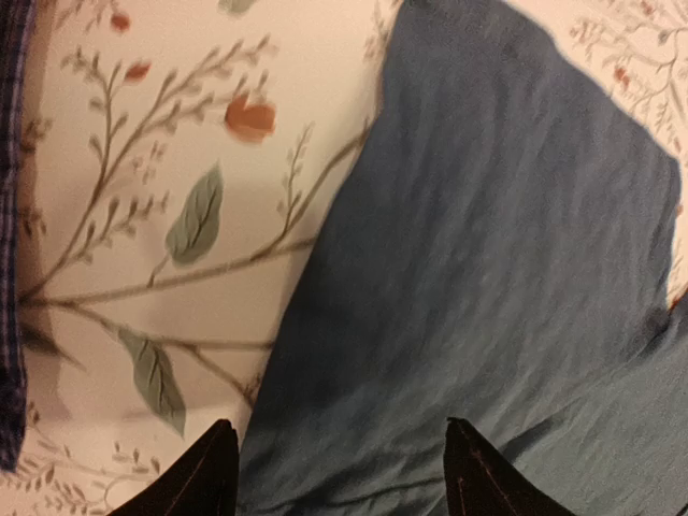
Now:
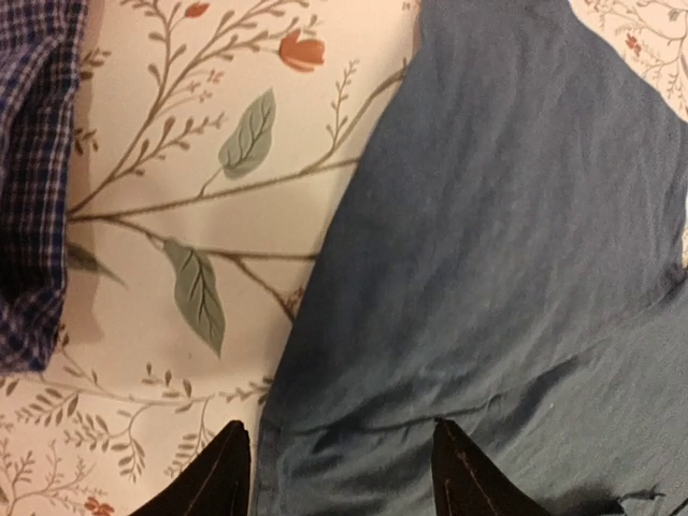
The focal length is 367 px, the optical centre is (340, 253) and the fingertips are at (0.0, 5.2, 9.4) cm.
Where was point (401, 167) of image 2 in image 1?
[360, 247]
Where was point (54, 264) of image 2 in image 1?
[12, 364]
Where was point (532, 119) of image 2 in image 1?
[509, 179]
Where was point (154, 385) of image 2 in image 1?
[124, 461]
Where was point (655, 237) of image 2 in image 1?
[638, 286]
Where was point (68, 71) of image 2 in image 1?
[6, 154]
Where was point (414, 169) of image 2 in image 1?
[374, 248]
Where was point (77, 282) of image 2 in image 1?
[41, 365]
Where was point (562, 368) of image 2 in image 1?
[535, 430]
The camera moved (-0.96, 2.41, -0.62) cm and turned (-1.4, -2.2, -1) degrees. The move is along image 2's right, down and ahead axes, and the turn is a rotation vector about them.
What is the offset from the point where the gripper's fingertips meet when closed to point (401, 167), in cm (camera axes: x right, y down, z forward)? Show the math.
In image 1: (360, 247)
Lens distortion: small
Without the rotation = (360, 247) rotated by (1.4, 2.2, 1) degrees = (374, 238)
Disparity in y = 238 − 167 = 71 px
Pixels from centre = 238 − 253 = -15 px
Depth = (focal length × move down − pixels from centre × move ahead) ÷ disparity = (367 × 2.41 − (-15) × (-0.62)) ÷ 71 = (884.47 − 9.3) ÷ 71 = 875.17 ÷ 71 = 12.3 cm
Right of the camera = (x − centre x) × depth ÷ focal length = (401 − 340) × 12.3 ÷ 367 = 2.0 cm
Down from the camera = (y − centre y) × depth ÷ focal length = (167 − 253) × 12.3 ÷ 367 = -2.9 cm
From the fingertips = (right, down, depth) − fingertips = (2.0, -2.9, 12.3) − (0.0, 5.2, 9.4) = (2.0, -8.1, 2.9) cm
Would the fingertips close on that exact spot? no
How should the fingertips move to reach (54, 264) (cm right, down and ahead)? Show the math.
In image 1: (12, 364)
Lens distortion: too large to triangulate
Depth ≈ 8.0 cm
Right of the camera ≈ -7.9 cm
Down from the camera ≈ 0.3 cm
From the fingertips = (right, down, depth) − fingertips = (-7.9, 0.3, 8.0) − (0.0, 5.2, 9.4) = (-7.9, -4.9, -1.4) cm
Would the fingertips close on that exact spot? no
